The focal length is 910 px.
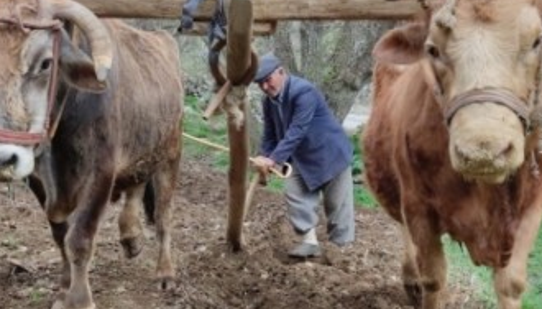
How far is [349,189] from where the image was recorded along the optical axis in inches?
339

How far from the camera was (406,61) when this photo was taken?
4.60 metres

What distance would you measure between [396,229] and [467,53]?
24.3 ft

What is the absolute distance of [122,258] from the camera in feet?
24.6

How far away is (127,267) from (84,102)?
7.03ft

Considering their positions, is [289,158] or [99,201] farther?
[289,158]

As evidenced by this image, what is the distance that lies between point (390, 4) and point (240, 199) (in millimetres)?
2505

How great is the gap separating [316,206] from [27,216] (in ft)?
9.89

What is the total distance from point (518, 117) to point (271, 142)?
4816 millimetres

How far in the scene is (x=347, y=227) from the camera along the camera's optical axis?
8.67 m

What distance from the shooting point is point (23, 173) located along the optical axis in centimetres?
434

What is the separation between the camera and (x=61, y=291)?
5925 millimetres

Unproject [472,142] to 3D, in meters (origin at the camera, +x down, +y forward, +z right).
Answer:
(-0.05, 3.57, 0.80)

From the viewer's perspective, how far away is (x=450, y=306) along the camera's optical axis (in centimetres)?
617

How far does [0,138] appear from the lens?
4.32 m

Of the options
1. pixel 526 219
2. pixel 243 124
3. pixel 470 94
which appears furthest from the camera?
pixel 243 124

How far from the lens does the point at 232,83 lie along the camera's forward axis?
218 inches

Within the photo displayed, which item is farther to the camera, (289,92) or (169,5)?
(289,92)

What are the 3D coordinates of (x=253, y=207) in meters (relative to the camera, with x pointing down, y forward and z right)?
(0.70, 11.78, -0.22)

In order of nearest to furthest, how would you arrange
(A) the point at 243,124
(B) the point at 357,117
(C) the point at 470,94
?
(C) the point at 470,94
(A) the point at 243,124
(B) the point at 357,117

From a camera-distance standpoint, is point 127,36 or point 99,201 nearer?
point 99,201

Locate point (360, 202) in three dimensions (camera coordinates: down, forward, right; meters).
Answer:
(0.75, 13.98, 1.39)

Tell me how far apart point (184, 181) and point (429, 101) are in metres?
9.69
